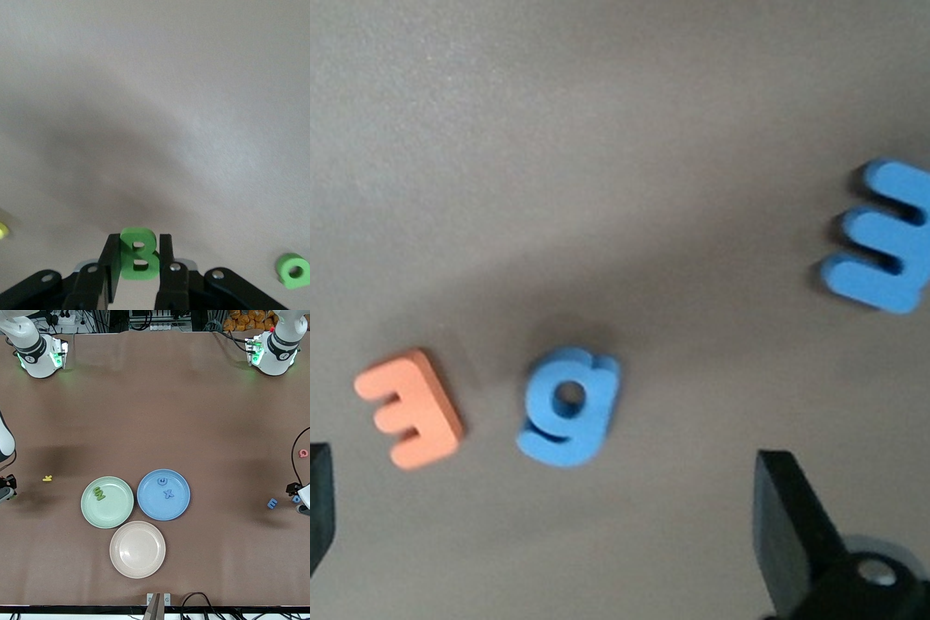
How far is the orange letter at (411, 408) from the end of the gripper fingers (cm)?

Looks like 5.6 centimetres.

